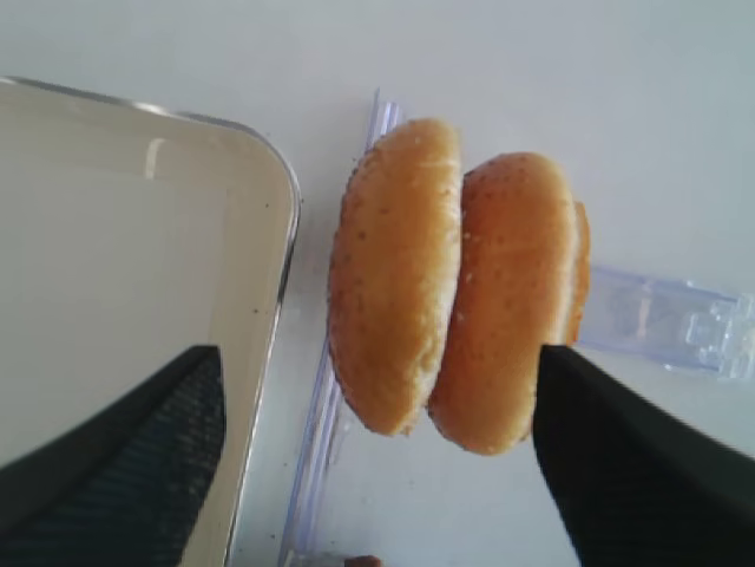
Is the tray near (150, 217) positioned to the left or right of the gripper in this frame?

left

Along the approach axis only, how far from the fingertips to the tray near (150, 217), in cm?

12.2cm

